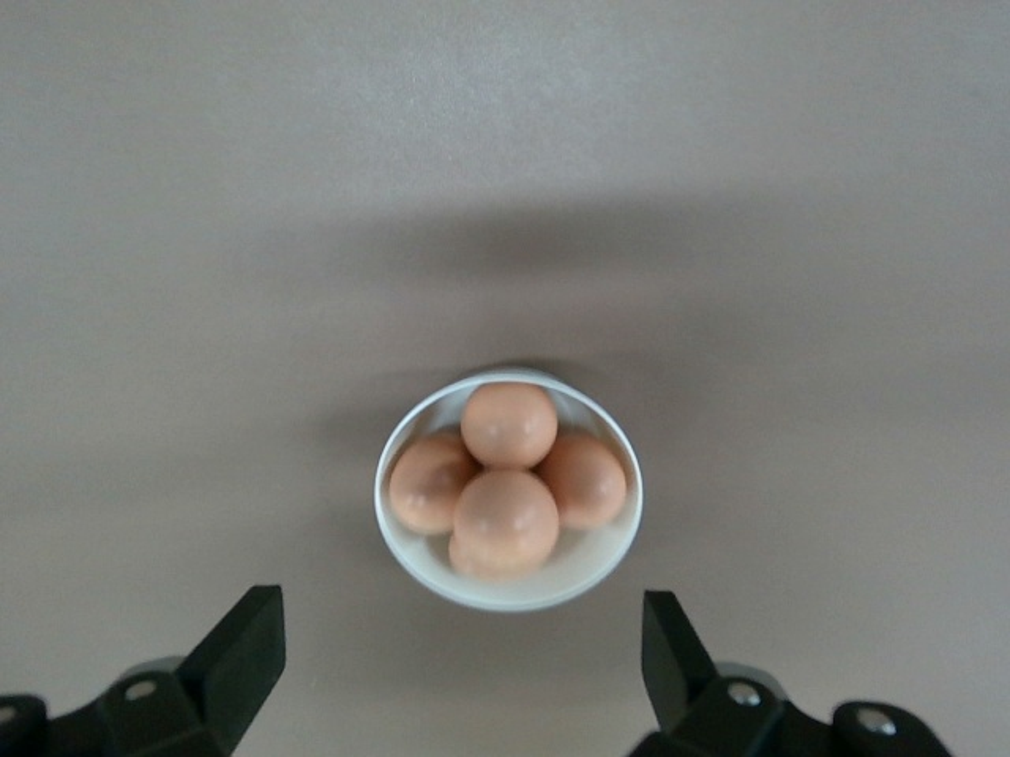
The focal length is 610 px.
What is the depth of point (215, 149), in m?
0.269
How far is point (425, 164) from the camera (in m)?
0.270
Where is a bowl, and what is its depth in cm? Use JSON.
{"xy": [584, 559], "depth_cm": 29.5}
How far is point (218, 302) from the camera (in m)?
0.291
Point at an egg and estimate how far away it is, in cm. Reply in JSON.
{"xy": [579, 472], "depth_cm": 26.8}
